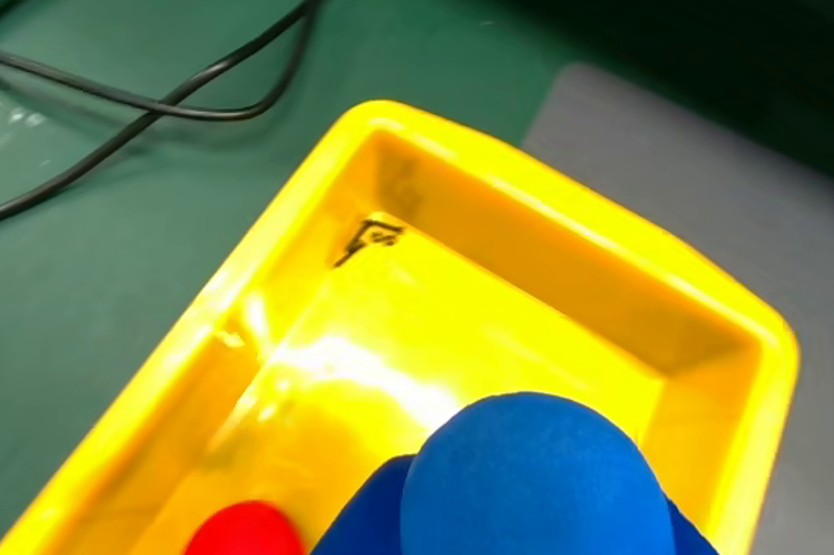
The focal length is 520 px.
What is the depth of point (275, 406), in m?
0.157
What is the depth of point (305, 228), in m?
0.139
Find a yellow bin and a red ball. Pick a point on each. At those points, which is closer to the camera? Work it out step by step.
Yellow bin: pixel (426, 272), depth ≈ 17.8 cm
Red ball: pixel (249, 536), depth ≈ 13.8 cm
Compare the depths: 13.8 < 17.8
Closer: red ball
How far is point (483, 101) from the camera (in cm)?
20.5
